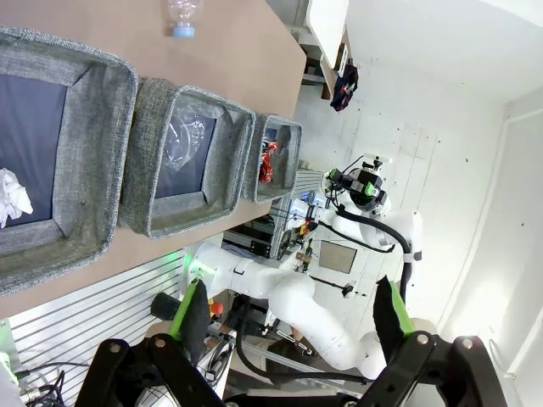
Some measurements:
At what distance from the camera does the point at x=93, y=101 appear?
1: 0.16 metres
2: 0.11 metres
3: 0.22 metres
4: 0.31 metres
4: 0.31 metres
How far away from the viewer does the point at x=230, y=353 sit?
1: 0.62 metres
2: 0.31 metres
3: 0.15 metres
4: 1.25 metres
4: 1.25 metres
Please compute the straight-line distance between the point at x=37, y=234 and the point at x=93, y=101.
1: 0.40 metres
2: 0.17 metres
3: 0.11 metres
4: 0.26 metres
2: 0.17 metres
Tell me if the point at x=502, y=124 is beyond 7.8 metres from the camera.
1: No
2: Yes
1: No
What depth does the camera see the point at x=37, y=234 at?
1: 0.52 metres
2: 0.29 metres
2: 0.29 metres
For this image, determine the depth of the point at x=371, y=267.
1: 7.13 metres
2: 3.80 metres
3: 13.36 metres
2: 3.80 metres
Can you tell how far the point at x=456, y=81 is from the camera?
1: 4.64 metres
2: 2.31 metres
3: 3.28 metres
3: 3.28 metres
